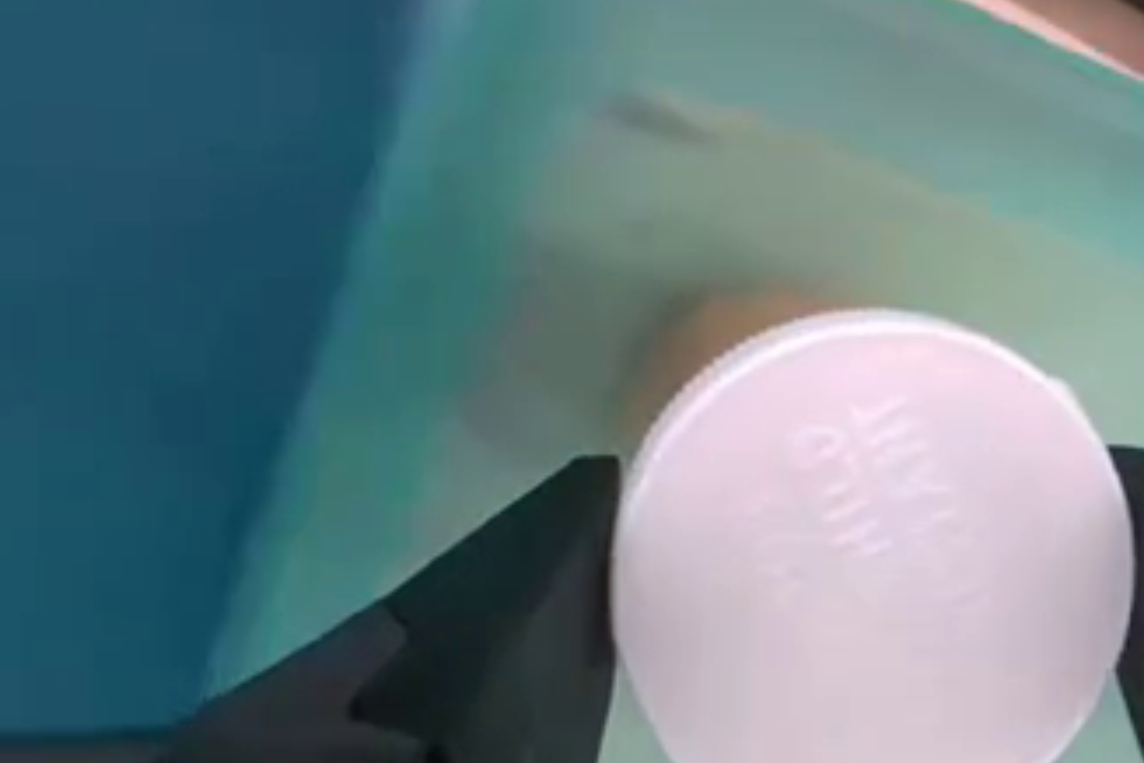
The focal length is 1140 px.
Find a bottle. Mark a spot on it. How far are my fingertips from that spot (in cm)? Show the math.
Where the fingertips would meet: pixel (837, 486), depth ≈ 10.9 cm
Bottle: pixel (872, 565), depth ≈ 9.3 cm
Ahead = object depth − fingertip depth = 9.3 − 10.9 = -1.6 cm
Right of the fingertips ≈ 0.1 cm
Down from the fingertips ≈ 0.4 cm
Total distance = √(ahead² + right² + down²) = √((-1.6)² + 0.1² + 0.4²) = 1.7 cm
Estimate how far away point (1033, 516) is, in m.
0.093
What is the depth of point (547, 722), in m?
0.079
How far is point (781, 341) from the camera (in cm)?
9.4
